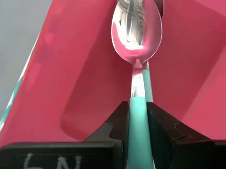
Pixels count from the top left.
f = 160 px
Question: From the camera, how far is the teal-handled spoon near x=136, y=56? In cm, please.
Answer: 11.2 cm, roughly.

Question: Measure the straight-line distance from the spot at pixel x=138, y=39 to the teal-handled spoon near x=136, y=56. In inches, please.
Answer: About 0.5 in.

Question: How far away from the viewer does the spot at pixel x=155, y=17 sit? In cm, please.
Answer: Around 11.0 cm.

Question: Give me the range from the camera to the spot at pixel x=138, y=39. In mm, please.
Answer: That's 112 mm.

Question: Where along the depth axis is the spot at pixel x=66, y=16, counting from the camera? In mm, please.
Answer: Roughly 146 mm.

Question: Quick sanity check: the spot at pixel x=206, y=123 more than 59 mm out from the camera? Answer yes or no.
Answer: yes

